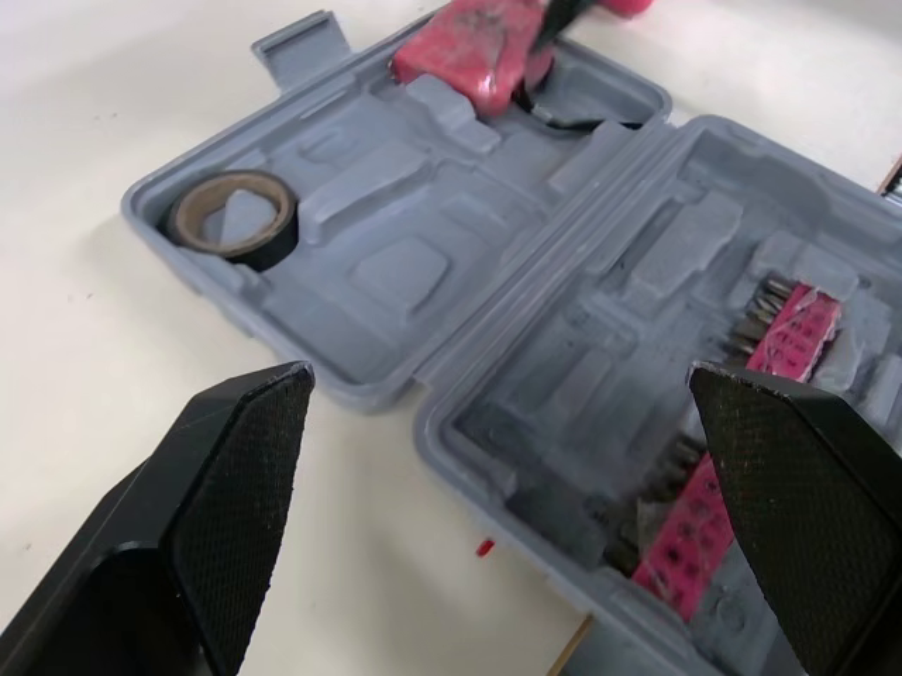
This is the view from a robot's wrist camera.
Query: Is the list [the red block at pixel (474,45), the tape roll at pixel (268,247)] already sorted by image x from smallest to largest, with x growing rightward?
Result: no
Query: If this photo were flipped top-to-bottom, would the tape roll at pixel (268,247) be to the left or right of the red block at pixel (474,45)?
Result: left
